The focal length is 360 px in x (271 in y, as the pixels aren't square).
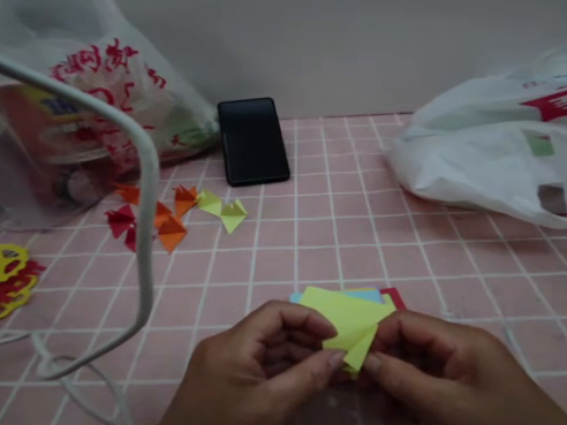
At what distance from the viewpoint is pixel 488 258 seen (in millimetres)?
319

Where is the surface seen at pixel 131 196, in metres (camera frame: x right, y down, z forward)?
(-0.176, -0.026, 0.429)

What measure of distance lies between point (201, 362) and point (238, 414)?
0.035 m

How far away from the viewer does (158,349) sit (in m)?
0.287

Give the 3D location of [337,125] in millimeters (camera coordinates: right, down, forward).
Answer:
(84, -176, 535)

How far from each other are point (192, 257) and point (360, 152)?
273 millimetres

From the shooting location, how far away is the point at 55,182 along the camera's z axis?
389mm

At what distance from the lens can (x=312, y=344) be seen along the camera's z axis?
23.1 centimetres

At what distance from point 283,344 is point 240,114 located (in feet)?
1.238

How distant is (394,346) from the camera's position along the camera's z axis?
225mm

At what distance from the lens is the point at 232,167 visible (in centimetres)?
44.2

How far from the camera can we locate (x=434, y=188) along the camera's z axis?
0.283 meters

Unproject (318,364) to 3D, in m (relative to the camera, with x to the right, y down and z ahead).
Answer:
(0.020, 0.113, 0.206)

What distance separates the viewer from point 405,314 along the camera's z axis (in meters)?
0.216

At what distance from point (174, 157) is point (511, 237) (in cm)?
40.7

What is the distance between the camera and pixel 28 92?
32.6cm

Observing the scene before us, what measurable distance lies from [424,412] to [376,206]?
253mm

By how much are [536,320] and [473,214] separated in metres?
0.144
